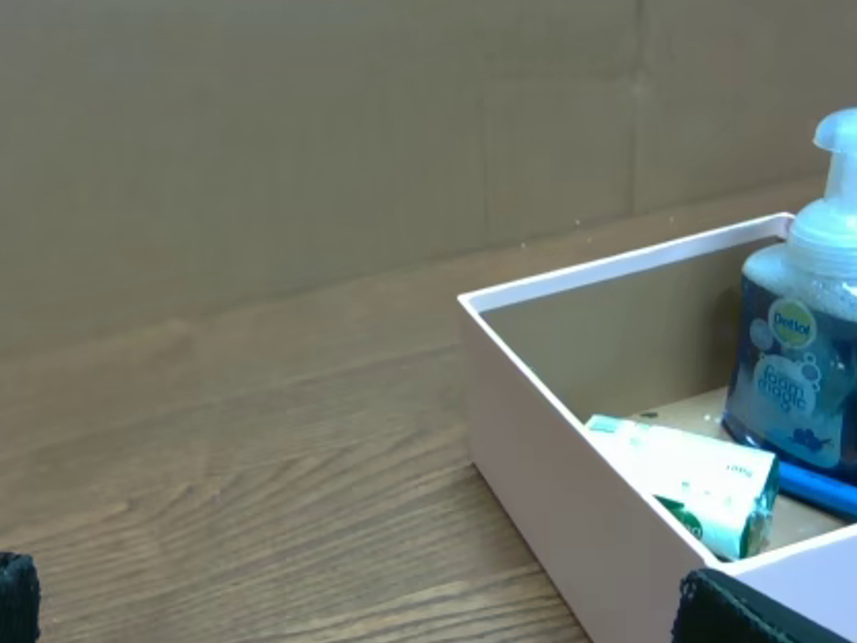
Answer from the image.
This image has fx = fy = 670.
Operator: What is the distance that the fingertips are from the bottle at pixel (843, 306)?
A) 274mm
B) 141mm
Robot: A)
